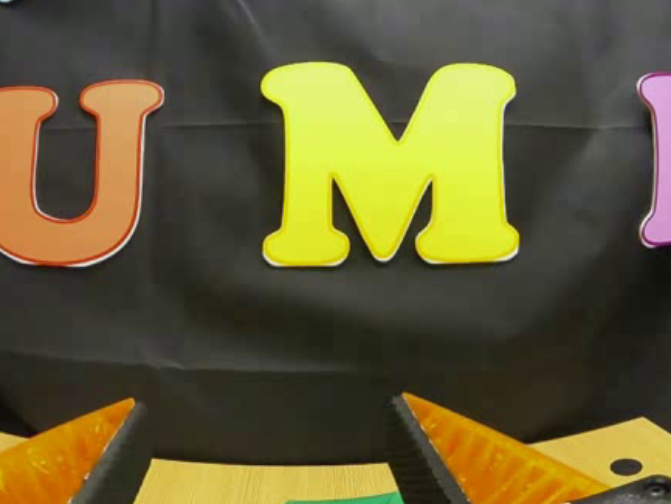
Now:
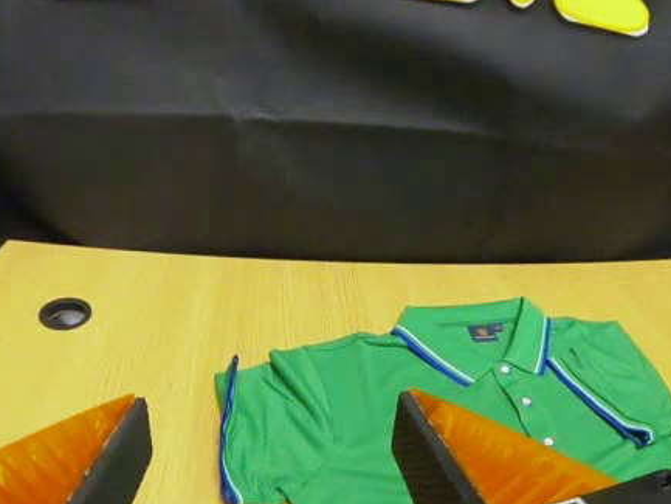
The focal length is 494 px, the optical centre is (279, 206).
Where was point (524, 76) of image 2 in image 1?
[391, 321]
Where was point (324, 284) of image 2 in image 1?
[230, 487]
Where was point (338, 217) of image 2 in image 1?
[244, 436]
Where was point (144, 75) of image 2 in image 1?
[86, 329]
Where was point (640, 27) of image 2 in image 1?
[509, 250]
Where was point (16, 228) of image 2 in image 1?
[3, 424]
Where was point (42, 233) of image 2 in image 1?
[22, 429]
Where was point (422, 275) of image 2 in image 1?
[319, 474]
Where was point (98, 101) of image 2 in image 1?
[55, 345]
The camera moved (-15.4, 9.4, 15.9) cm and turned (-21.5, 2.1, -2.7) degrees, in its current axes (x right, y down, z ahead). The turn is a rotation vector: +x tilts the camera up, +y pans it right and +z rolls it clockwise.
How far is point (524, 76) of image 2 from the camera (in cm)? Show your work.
In image 1: (391, 321)
Lens distortion: too large to triangulate
Estimated depth ≈ 48.8 cm
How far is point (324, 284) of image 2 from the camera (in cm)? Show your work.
In image 1: (230, 487)
Lens distortion: too large to triangulate
Estimated depth ≈ 53.0 cm
